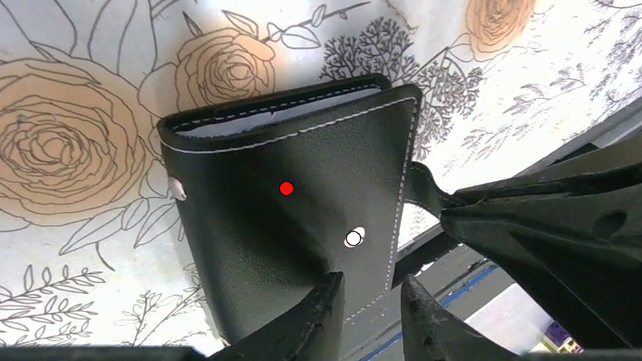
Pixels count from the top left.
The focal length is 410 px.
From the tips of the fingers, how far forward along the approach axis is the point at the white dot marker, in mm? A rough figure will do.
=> 12 mm
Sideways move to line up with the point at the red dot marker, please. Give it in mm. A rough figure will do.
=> left: 23 mm
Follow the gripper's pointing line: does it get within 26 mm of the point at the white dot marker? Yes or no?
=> yes
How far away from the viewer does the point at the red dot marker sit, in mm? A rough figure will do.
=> 114 mm
